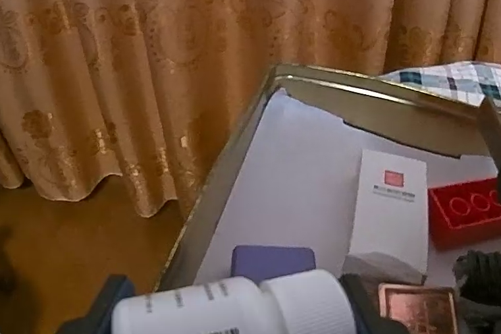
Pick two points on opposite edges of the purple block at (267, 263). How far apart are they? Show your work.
True span ≈ 3.9 cm
Opposite edges: (231, 262), (316, 266)
Apparent span = √((316 - 231)² + (266 - 262)²) = 85 px
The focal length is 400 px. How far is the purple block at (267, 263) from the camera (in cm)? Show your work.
Depth = focal length · true span / apparent span = 400 · 3.9 / 85 = 18.4 cm
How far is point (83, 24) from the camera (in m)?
0.62
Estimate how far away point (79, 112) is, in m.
0.87
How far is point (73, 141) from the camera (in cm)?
90.0
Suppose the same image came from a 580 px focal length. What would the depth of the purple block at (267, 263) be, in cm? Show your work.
Depth = focal length · true span / apparent span = 580 · 3.9 / 85 = 26.6 cm
